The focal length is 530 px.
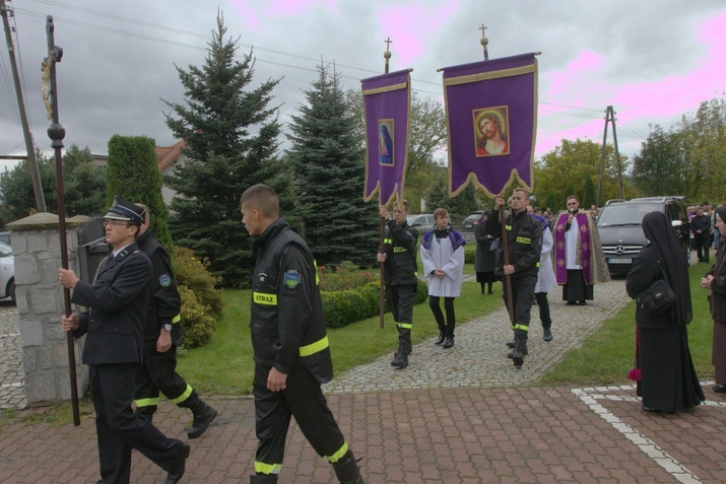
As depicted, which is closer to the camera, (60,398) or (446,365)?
(60,398)

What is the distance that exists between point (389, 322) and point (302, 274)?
6.77m

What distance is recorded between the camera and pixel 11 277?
42.1ft

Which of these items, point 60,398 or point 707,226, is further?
point 707,226

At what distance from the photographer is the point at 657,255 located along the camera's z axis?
4.82 metres

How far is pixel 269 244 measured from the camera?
333 cm

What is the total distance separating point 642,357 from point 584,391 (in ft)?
2.95

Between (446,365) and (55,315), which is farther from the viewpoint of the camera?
(446,365)

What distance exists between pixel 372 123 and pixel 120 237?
509cm

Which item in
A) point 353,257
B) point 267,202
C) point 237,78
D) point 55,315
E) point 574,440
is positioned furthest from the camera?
point 353,257

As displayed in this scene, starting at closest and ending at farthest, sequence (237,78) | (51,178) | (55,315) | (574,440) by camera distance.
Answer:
(574,440)
(55,315)
(237,78)
(51,178)

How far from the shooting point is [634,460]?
409 cm

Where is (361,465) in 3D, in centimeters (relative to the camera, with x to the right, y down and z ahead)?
(-1, 173, 413)

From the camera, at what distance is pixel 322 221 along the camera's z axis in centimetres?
1767

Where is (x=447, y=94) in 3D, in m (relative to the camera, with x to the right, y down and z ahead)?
(1.11, -1.94, 7.05)

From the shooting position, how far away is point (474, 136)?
22.6 feet

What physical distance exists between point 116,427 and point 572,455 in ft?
11.1

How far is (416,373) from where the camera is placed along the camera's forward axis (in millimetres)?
6473

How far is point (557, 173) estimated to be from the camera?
57.4 meters

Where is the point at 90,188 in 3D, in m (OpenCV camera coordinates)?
(-16.83, -3.33, 32.94)

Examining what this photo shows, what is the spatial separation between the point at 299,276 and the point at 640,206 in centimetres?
1586

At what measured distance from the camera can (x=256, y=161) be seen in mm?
14579

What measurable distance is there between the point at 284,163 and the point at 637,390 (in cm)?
1151
